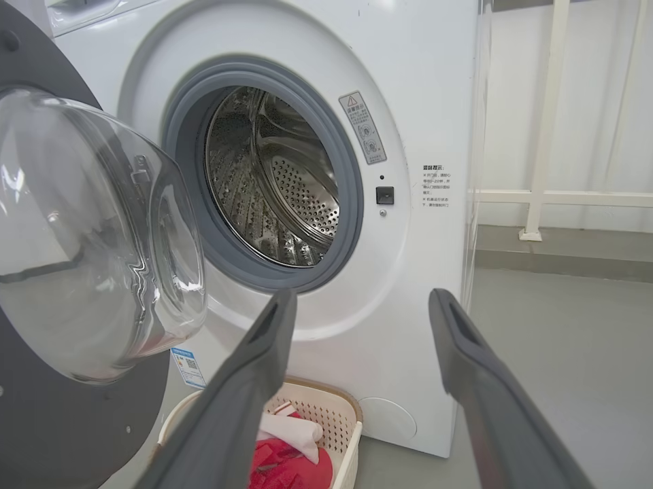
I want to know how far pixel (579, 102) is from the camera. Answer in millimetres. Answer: roughly 1043 millimetres
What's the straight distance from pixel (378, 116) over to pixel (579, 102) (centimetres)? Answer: roughly 105.7 centimetres
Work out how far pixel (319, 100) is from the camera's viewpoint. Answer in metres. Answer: roughly 0.406 metres
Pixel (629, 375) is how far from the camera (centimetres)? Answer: roughly 63.4 centimetres
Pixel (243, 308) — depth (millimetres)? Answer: roughly 598 millimetres
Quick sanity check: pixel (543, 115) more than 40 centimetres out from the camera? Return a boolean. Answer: true
